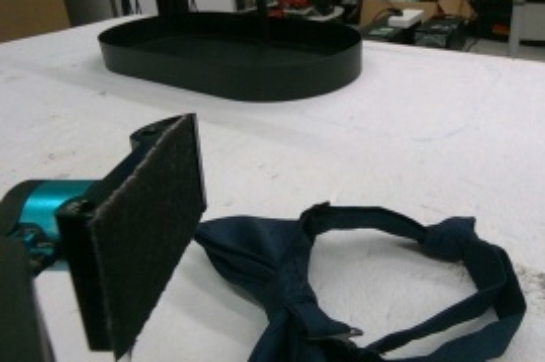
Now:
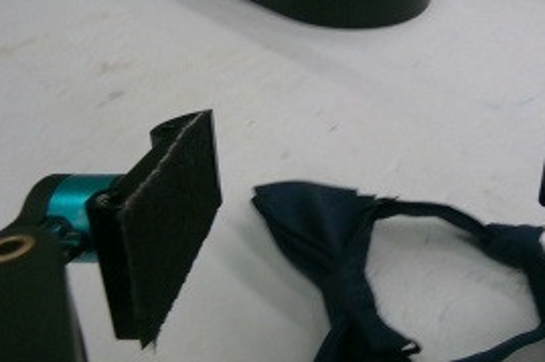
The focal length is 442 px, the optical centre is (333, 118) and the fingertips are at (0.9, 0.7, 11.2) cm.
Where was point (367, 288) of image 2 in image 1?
[306, 286]
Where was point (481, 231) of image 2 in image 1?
[416, 230]
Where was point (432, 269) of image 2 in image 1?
[376, 276]
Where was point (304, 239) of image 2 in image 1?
[243, 255]
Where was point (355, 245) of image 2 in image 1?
[293, 251]
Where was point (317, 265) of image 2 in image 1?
[256, 278]
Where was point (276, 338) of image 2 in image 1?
[218, 356]
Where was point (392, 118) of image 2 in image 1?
[330, 160]
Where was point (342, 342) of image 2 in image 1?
[279, 335]
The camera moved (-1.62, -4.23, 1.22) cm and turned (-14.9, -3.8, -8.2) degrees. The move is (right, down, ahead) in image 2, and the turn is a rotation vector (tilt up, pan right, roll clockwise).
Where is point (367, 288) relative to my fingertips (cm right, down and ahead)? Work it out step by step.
Same point in image 1: (306, 286)
Lens distortion: small
With the camera's turn undone = (306, 286) rotated by (14.9, 3.8, 8.2) degrees = (322, 161)
Shift in y = 161 - 288 = -127 px
Pixels from centre = 161 - 118 = 43 px
Depth = (focal length * move down - pixels from centre * move ahead) / shift = (442 * (-4.23) - 43 * 1.22) / (-127) = (-1869.66 - 52.46) / (-127) = -1922.12 / (-127) = 15.1 cm
Right of the camera = (x - centre x) * depth / focal length = (367 - 333) * 15.1 / 442 = 1.2 cm
Down from the camera = (y - centre y) * depth / focal length = (288 - 118) * 15.1 / 442 = 5.8 cm
Offset = (right, down, depth) - fingertips = (1.2, 5.8, 15.1) - (0.9, 0.7, 11.2) = (0.3, 5.1, 3.9) cm
Between the fingers? no
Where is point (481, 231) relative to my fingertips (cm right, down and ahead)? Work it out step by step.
Same point in image 1: (416, 230)
Lens distortion: small
With the camera's turn undone = (416, 230) rotated by (14.9, 3.8, 8.2) degrees = (435, 126)
Shift in y = 126 - 231 = -105 px
Pixels from centre = 126 - 118 = 8 px
Depth = (focal length * move down - pixels from centre * move ahead) / shift = (442 * (-4.23) - 8 * 1.22) / (-105) = (-1869.66 - 9.76) / (-105) = -1879.42 / (-105) = 17.9 cm
Right of the camera = (x - centre x) * depth / focal length = (481 - 333) * 17.9 / 442 = 6.0 cm
Down from the camera = (y - centre y) * depth / focal length = (231 - 118) * 17.9 / 442 = 4.6 cm
Offset = (right, down, depth) - fingertips = (6.0, 4.6, 17.9) - (0.9, 0.7, 11.2) = (5.1, 3.9, 6.7) cm
Between the fingers? no
